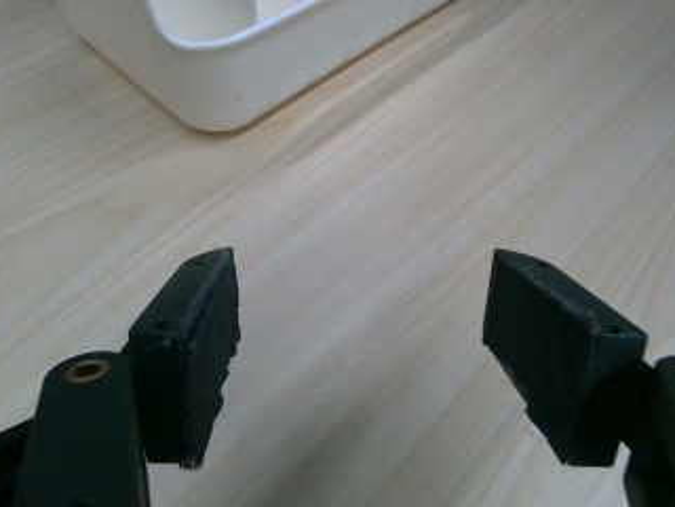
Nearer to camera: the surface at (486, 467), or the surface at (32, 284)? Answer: The surface at (486, 467)
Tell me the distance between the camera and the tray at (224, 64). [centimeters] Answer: About 16.7 centimetres
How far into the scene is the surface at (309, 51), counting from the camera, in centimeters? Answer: About 19.6 centimetres
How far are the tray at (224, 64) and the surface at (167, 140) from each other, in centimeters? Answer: About 5.4 centimetres
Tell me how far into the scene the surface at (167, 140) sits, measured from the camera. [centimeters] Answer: About 20.4 centimetres
